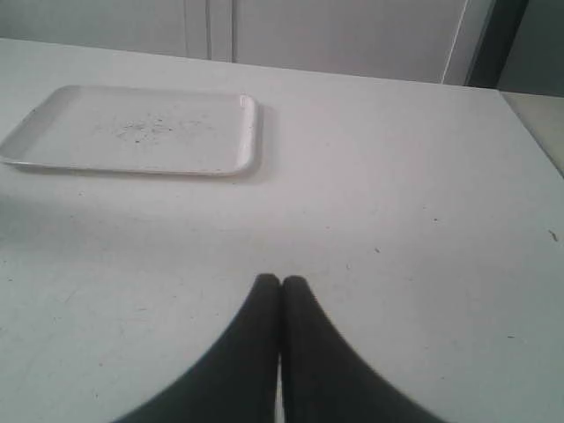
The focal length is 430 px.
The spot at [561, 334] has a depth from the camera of 31.0 cm.
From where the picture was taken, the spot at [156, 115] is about 53.5 cm away.
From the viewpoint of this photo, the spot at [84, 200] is 39.5 cm away.
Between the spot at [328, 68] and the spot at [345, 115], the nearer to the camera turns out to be the spot at [345, 115].
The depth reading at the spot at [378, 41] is 109.5 cm.
